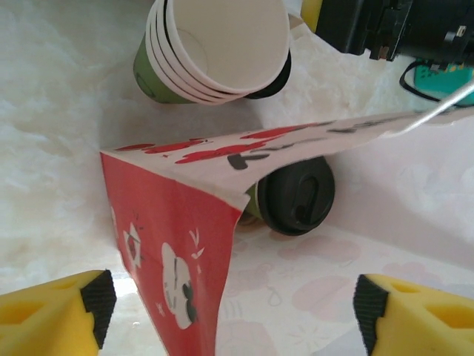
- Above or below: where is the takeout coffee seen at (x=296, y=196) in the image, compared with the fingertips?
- The takeout coffee seen at (x=296, y=196) appears above the fingertips in the image.
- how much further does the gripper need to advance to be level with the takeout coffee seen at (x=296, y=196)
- Looks like 6.4 in.
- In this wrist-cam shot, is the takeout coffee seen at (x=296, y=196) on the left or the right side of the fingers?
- The answer is right.
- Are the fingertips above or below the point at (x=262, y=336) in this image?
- In the image, the fingertips are above the point at (x=262, y=336).
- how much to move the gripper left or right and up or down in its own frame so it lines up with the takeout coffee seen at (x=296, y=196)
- Move 2.2 in to the right and 2.3 in down.
